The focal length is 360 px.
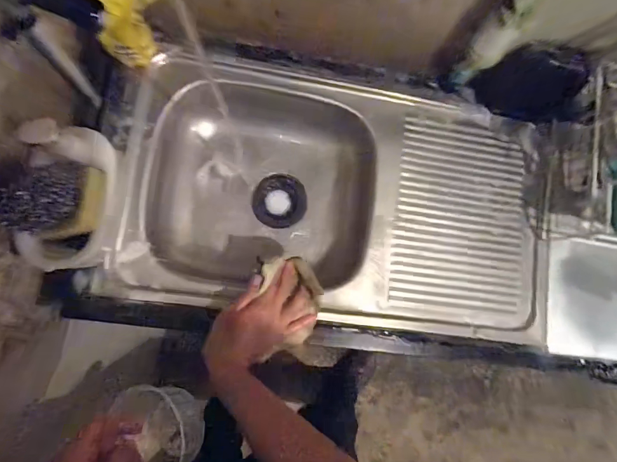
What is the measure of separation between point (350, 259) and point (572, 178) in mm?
438

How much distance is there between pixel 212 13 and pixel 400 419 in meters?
1.450

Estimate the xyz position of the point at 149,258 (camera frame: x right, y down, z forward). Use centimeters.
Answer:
(-25.3, 4.4, 57.6)

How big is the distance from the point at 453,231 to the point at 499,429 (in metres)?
1.380

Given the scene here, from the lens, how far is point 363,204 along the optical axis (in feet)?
2.257

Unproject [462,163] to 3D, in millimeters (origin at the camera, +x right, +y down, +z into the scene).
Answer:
(280, -123, 658)

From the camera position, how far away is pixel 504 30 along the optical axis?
1.650 feet

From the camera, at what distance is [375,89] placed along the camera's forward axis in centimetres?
67.0

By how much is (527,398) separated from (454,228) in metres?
1.294

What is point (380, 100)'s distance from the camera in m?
0.671

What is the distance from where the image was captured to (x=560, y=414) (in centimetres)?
146.9

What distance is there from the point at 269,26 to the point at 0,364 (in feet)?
2.117

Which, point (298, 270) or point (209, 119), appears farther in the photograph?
point (209, 119)

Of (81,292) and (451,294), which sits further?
(451,294)

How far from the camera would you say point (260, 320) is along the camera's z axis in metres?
0.515

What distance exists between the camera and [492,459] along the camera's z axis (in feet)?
5.210

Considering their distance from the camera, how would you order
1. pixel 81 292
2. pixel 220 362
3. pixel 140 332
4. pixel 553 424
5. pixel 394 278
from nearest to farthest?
pixel 220 362
pixel 81 292
pixel 394 278
pixel 140 332
pixel 553 424

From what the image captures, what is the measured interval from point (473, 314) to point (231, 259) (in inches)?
17.86

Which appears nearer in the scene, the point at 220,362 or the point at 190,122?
the point at 220,362

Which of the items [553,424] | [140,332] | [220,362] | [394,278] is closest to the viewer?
[220,362]

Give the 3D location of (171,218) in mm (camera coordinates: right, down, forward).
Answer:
(-243, -22, 645)

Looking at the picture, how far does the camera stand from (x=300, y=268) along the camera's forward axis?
587mm

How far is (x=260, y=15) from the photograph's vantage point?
60.0 centimetres
